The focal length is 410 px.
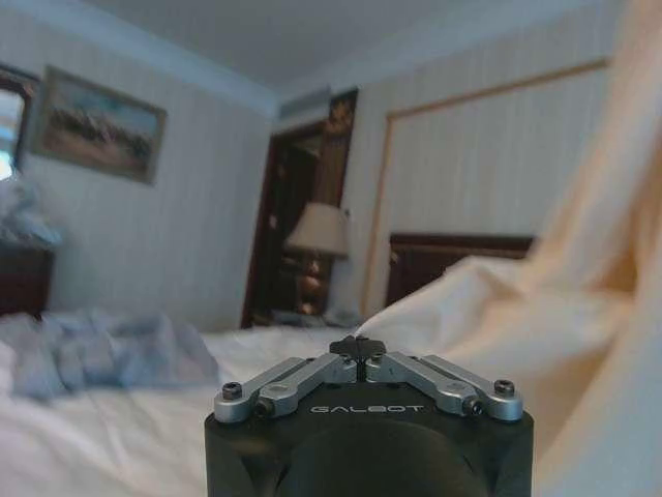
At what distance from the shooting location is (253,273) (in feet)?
12.075

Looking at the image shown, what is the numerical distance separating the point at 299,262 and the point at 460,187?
187.6cm

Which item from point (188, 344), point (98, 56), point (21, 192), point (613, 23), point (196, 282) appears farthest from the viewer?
point (196, 282)

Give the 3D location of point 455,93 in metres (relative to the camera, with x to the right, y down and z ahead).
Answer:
(0.691, -0.908, 2.294)

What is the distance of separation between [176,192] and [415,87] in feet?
6.618

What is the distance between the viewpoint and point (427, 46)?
250.2 centimetres

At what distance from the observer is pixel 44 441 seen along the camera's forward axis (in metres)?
0.546

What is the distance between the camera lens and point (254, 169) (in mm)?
3753

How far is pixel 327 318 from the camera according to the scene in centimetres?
238.7

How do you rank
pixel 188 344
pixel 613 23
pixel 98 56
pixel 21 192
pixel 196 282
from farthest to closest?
pixel 196 282
pixel 98 56
pixel 21 192
pixel 613 23
pixel 188 344

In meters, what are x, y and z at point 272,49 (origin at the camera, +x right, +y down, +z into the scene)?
(-0.452, -1.529, 3.023)

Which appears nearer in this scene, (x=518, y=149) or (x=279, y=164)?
(x=518, y=149)

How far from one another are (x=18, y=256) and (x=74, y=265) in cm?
60.9

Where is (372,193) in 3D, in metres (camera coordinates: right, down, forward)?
(0.259, -0.401, 2.672)

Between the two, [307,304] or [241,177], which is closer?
[307,304]

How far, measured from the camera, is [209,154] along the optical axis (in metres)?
3.467

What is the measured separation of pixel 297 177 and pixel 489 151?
6.791 ft

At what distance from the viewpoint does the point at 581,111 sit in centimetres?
177.2

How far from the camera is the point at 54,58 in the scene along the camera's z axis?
2.727 meters

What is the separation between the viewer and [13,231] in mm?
2252

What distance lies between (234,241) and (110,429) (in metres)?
3.134

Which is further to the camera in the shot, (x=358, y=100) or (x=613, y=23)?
(x=358, y=100)

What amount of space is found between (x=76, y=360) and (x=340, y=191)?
7.618ft
